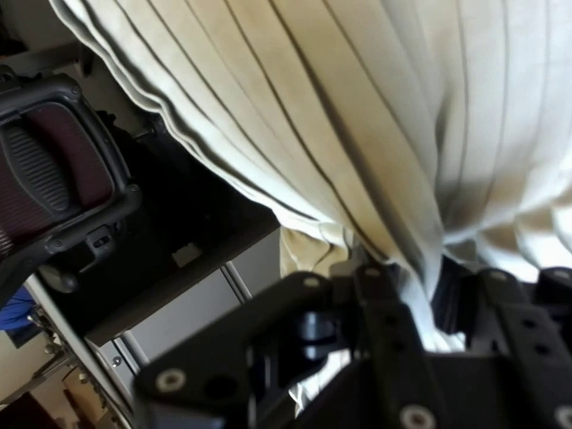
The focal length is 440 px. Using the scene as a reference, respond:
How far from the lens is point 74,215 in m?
1.079

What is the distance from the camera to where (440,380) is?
8.6 centimetres

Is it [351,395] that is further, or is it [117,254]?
[117,254]

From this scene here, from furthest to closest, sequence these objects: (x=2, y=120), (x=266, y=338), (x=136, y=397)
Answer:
(x=2, y=120), (x=266, y=338), (x=136, y=397)

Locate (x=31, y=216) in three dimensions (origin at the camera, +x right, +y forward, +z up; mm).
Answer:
(-589, 1032, -5)

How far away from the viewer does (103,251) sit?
111.3 centimetres

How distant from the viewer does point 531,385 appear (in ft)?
0.245

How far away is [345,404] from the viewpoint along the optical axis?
8.1 cm

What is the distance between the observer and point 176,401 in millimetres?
80

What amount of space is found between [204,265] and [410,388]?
1.187 metres

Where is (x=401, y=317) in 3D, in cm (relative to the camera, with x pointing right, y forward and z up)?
(2.6, 9.8, -2.3)

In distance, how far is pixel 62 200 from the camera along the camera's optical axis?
3.483 ft

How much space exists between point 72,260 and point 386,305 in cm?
116.2

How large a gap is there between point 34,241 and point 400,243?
3.531ft

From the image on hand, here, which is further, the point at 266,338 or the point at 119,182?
the point at 119,182

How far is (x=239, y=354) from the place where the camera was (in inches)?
3.64

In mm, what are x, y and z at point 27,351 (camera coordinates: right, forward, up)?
(-1554, 2683, -825)

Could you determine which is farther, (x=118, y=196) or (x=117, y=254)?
(x=117, y=254)

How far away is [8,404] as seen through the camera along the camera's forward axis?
135.9 cm

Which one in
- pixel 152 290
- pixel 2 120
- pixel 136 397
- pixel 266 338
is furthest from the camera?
pixel 152 290

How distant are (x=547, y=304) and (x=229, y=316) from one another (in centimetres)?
8.3

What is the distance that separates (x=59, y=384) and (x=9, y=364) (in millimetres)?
1458

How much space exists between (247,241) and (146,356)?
1.361 feet
